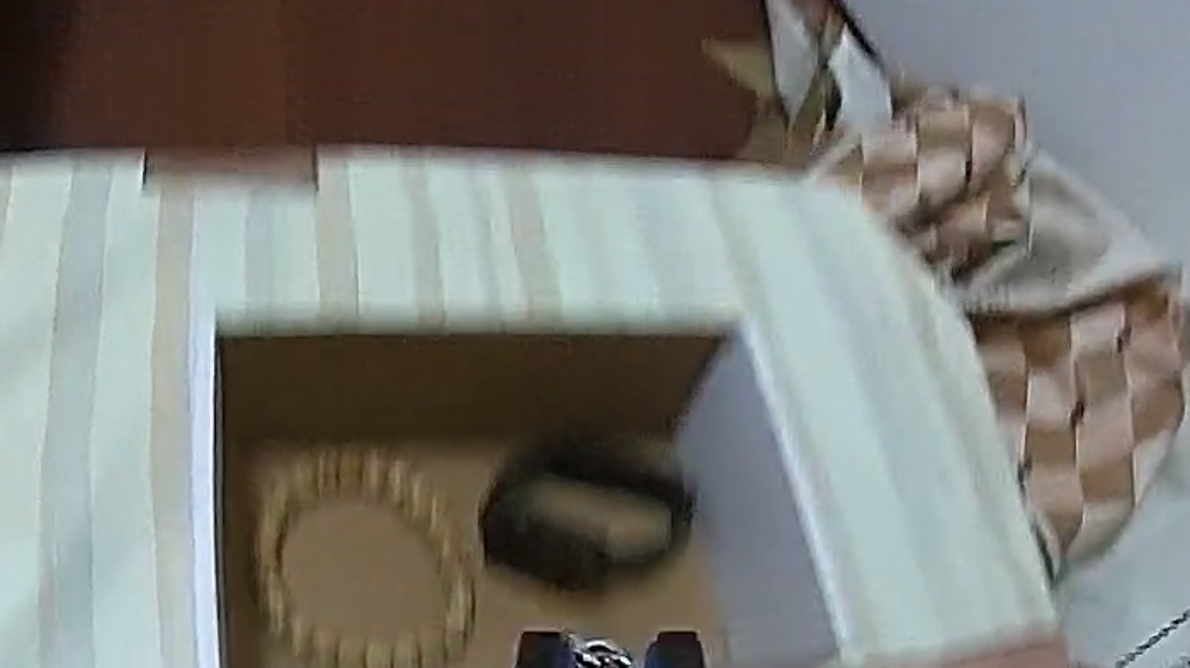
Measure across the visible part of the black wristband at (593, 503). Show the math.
Physical size ~ 5.8 cm
Edges: (557, 591), (619, 440)
Apparent size = sqrt((619 - 557)**2 + (591 - 440)**2) = 163 px
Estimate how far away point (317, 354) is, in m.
0.315
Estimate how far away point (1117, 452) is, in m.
0.787
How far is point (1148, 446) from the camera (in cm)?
78.2
